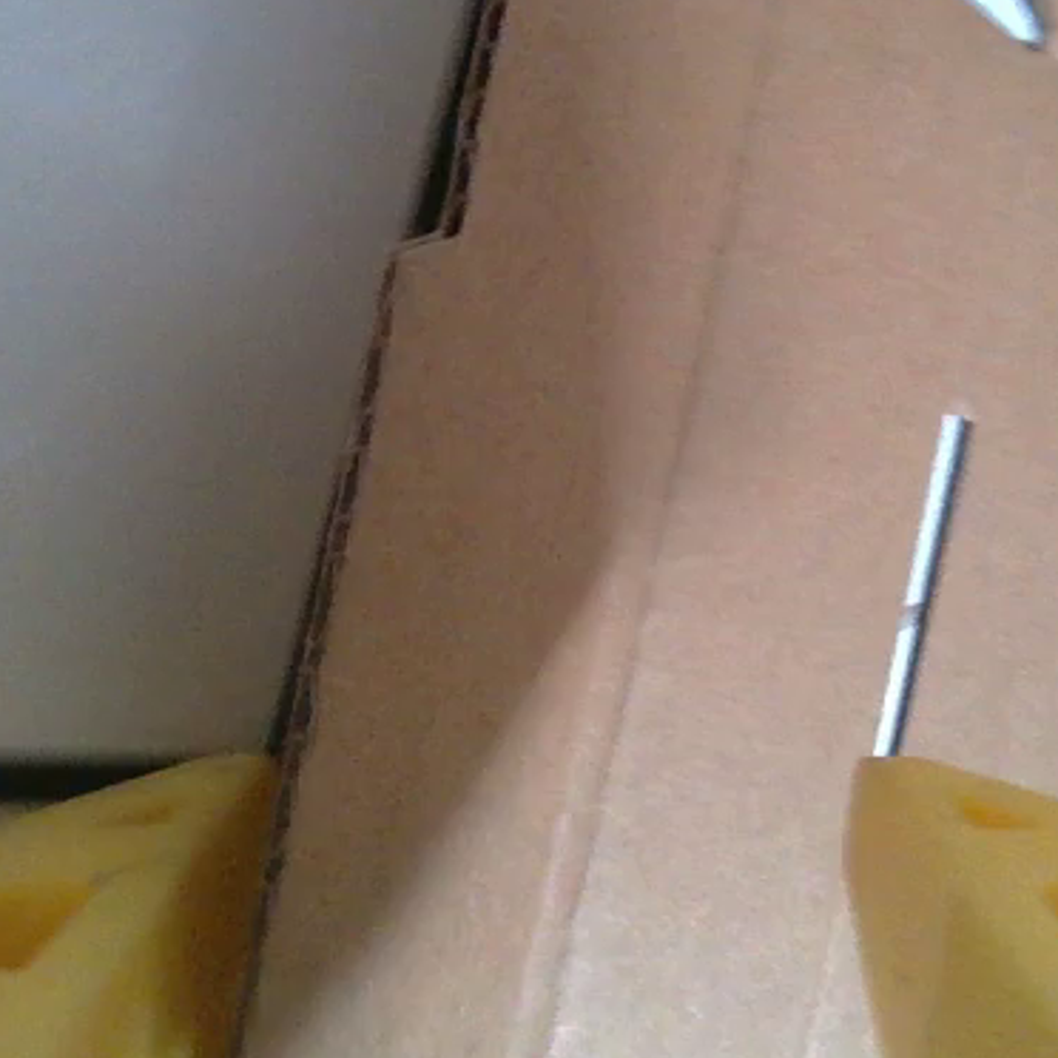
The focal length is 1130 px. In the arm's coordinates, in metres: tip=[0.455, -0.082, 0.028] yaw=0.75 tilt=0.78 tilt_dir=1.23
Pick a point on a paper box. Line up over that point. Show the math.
Paper box: at (1011, 337)
Going straight down, the gripper lands at: (455, 746)
Gap right in the image ≈ 0.094 m
Gap up in the image ≈ 0.034 m
Image right, in the arm's axes = (cos(yaw), sin(yaw)) = (cos(0.75), sin(0.75)) = (0.732, 0.682)
Image up, in the arm's axes = (-sin(yaw), cos(yaw)) = (-0.682, 0.732)
Move = gap right * image right + gap up * image up = 0.094 * (0.732, 0.682) + 0.034 * (-0.682, 0.732) = (0.046, 0.089) m
Target = tip + move = (0.455, -0.082) + (0.046, 0.089) = (0.501, 0.007) m
Distance to move = sqrt(0.046^2 + 0.089^2) = 0.100 m
Lined up before the move (within 0.02 m)? 0.100 >= 0.02, so no
